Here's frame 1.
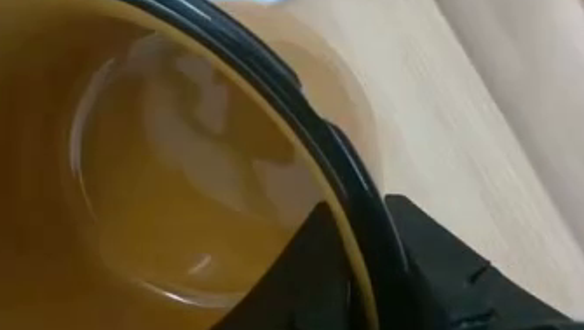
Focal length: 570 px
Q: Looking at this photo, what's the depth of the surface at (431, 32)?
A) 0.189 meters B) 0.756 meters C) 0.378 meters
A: C)
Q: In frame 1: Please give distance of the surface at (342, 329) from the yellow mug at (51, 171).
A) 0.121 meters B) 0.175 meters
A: A)
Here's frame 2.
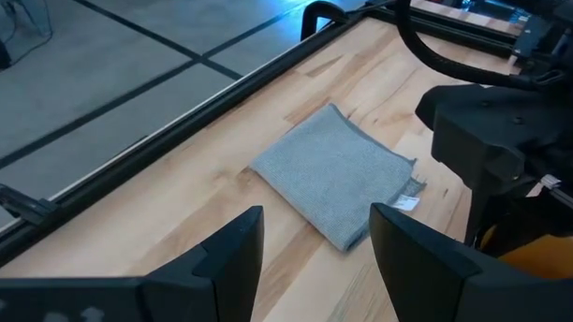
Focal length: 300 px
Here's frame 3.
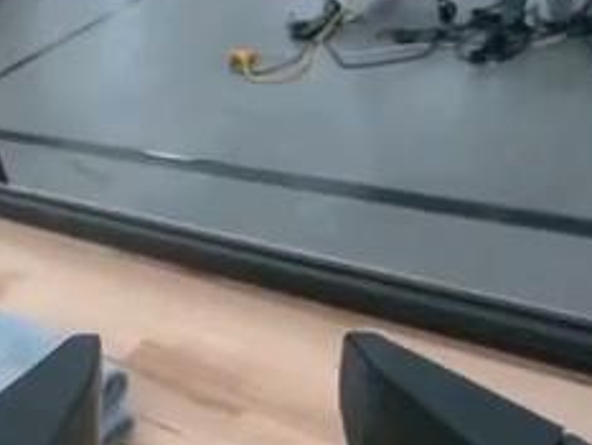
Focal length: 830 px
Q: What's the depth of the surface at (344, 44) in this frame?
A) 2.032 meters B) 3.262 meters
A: B)
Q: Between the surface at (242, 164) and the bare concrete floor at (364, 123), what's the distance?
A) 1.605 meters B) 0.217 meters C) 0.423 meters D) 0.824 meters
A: C)
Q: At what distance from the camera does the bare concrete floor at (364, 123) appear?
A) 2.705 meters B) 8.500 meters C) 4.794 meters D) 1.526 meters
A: A)
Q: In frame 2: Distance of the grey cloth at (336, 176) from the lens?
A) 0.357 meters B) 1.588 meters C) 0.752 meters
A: A)
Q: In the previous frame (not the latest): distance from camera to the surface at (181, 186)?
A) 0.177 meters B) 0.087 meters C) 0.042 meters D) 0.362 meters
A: D)
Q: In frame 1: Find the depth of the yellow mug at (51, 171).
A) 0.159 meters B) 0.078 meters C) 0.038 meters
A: A)
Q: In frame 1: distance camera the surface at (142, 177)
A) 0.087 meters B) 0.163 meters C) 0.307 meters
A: B)
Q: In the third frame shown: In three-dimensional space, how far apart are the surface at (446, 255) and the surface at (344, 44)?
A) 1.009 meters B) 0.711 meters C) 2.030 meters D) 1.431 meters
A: D)
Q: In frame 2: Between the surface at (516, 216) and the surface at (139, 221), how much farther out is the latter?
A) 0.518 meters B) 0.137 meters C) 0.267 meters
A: B)
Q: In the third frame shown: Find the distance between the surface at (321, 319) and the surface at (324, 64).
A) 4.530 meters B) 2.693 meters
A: B)
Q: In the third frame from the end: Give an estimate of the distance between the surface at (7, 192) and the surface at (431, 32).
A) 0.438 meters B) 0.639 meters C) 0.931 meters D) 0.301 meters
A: D)
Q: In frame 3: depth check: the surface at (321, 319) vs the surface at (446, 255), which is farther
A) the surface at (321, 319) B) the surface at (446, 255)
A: B)
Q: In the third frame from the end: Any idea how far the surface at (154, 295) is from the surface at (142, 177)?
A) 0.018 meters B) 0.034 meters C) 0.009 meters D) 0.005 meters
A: B)
